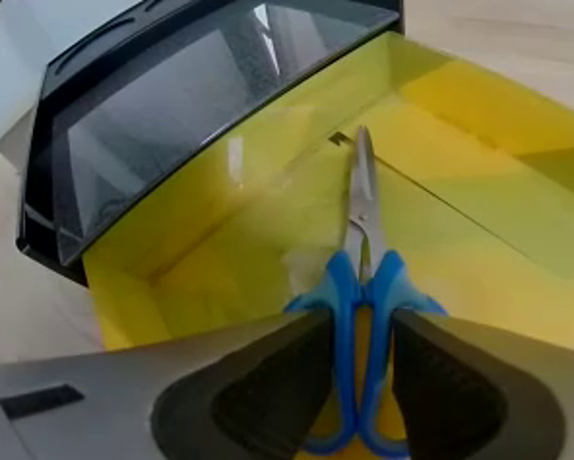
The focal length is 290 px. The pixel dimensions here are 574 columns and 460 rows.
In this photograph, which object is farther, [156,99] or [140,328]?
[156,99]

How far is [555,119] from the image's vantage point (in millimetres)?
89

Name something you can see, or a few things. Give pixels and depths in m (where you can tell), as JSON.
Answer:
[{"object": "scissors", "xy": [361, 321]}, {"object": "open box", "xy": [571, 197], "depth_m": 0.104}]

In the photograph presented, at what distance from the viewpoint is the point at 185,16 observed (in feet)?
0.621

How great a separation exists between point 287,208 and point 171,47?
5.64 inches

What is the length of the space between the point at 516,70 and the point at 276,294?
0.229 m

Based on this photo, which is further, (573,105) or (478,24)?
(478,24)

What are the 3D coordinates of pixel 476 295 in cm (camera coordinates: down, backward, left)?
(3.1, -10.8, -7.7)

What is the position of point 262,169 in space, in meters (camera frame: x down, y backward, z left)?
(-0.030, -0.150, 0.013)

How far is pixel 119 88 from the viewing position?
0.171 meters

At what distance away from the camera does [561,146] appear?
0.095 metres

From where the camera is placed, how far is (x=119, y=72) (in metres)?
0.186

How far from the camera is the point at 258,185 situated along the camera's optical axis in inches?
6.25

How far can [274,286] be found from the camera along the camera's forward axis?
0.458 feet

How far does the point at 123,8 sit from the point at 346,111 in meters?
0.860

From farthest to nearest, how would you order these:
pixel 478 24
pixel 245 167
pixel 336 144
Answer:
pixel 478 24 > pixel 336 144 > pixel 245 167

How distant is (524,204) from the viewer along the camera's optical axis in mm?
114

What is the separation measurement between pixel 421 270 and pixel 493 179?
0.209 feet
